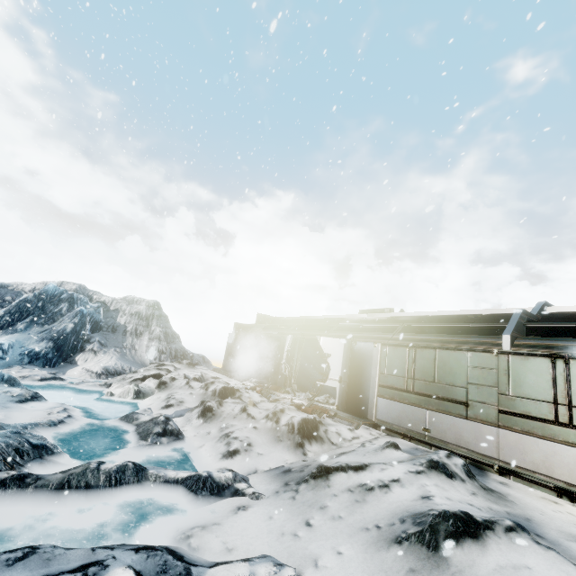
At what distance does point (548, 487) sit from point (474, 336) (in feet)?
12.2

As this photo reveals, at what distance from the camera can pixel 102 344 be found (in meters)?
19.3

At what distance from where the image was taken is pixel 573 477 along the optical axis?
5.74 metres

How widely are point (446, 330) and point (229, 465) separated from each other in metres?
11.4

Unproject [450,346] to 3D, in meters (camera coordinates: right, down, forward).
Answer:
(4.88, 1.74, 8.65)

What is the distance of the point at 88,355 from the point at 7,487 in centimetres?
1538

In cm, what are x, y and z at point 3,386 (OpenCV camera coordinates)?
(-1010, 349, 1021)

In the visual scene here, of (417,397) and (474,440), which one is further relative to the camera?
(417,397)

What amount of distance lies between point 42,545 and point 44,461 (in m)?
3.30

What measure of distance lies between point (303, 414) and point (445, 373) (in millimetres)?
4479

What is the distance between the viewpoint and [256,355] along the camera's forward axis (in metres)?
17.7

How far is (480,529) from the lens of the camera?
12.7ft

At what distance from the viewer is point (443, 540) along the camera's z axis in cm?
382

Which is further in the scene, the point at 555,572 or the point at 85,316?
the point at 85,316

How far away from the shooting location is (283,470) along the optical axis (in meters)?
6.80

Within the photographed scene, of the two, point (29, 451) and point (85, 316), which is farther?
point (85, 316)

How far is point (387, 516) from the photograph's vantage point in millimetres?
4551

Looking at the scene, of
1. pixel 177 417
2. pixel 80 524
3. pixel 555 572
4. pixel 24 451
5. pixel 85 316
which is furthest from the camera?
pixel 85 316

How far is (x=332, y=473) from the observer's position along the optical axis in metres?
5.65

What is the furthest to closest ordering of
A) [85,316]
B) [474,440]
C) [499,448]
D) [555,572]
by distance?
[85,316]
[474,440]
[499,448]
[555,572]

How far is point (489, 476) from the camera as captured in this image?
6617 mm

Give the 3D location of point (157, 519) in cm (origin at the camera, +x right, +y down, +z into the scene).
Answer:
(-223, 398, 494)

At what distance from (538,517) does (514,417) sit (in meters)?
2.38
